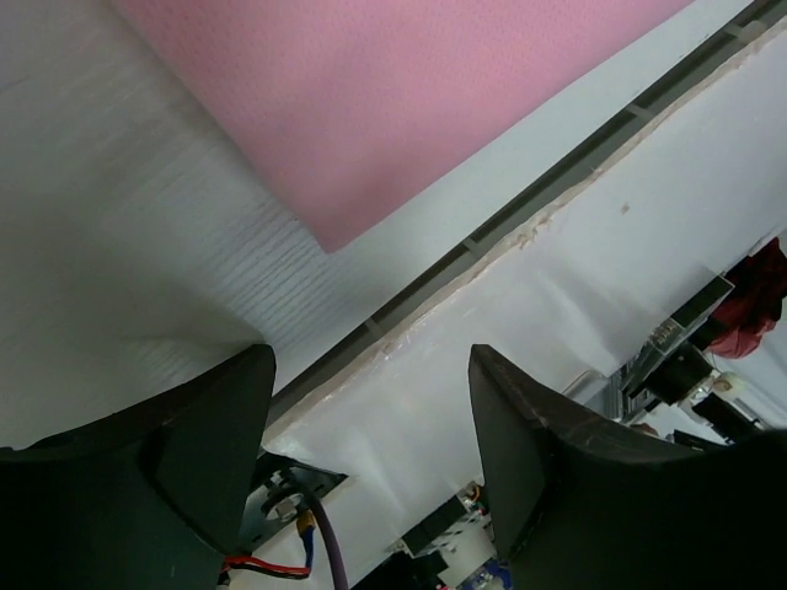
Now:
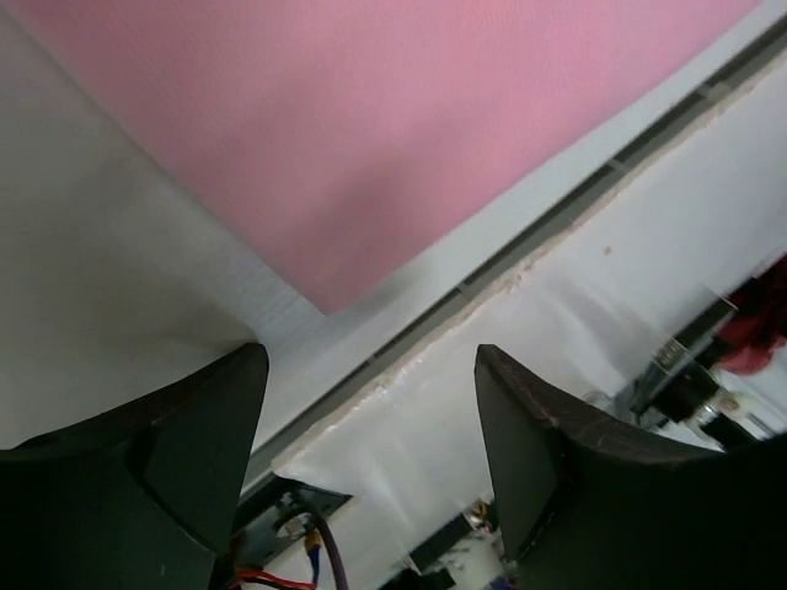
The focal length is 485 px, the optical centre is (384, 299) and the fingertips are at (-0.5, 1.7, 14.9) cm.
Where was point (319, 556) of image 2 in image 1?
[312, 539]
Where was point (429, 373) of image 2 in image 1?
[434, 337]
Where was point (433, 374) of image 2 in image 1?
[437, 341]
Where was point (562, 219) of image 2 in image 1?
[584, 166]
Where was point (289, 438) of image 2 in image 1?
[283, 408]
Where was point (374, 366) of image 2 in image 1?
[374, 332]
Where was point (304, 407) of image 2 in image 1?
[296, 374]
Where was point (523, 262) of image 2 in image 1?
[538, 215]
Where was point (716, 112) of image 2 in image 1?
[751, 50]
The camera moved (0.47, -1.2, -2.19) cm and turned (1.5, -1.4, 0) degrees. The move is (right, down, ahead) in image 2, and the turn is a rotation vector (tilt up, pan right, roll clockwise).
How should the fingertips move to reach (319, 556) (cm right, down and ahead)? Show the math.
Same point in image 1: (312, 539)
Lens distortion: small
Without the rotation = (312, 539) rotated by (-1.5, 1.4, 0) degrees = (323, 554)
Disparity in x = 323 − 319 = 4 px, too small to triangulate
Estimated depth ≈ 30.5 cm
Right of the camera = (x − centre x) × depth ÷ focal length = (319 − 384) × 30.5 ÷ 485 = -4.1 cm
Down from the camera = (y − centre y) × depth ÷ focal length = (556 − 299) × 30.5 ÷ 485 = 16.2 cm
Offset = (right, down, depth) − fingertips = (-4.1, 16.2, 30.5) − (-0.5, 1.7, 14.9) = (-3.6, 14.5, 15.6) cm
Between the fingers? no
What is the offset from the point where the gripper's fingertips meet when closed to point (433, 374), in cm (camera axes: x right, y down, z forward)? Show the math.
Same point in image 1: (437, 341)
Lens distortion: small
Without the rotation = (437, 341) rotated by (-1.5, 1.4, 0) degrees = (449, 354)
Disparity in y = 354 − 374 = -20 px
Pixels from centre = 354 − 299 = 55 px
Depth = (focal length × move down − pixels from centre × move ahead) ÷ disparity = (485 × (-1.2) − 55 × (-2.19)) ÷ (-20) = (-582 − (-120.45)) ÷ (-20) = -461.55 ÷ (-20) = 23.1 cm
Right of the camera = (x − centre x) × depth ÷ focal length = (433 − 384) × 23.1 ÷ 485 = 2.3 cm
Down from the camera = (y − centre y) × depth ÷ focal length = (374 − 299) × 23.1 ÷ 485 = 3.6 cm
Offset = (right, down, depth) − fingertips = (2.3, 3.6, 23.1) − (-0.5, 1.7, 14.9) = (2.8, 1.9, 8.2) cm
Between the fingers? no
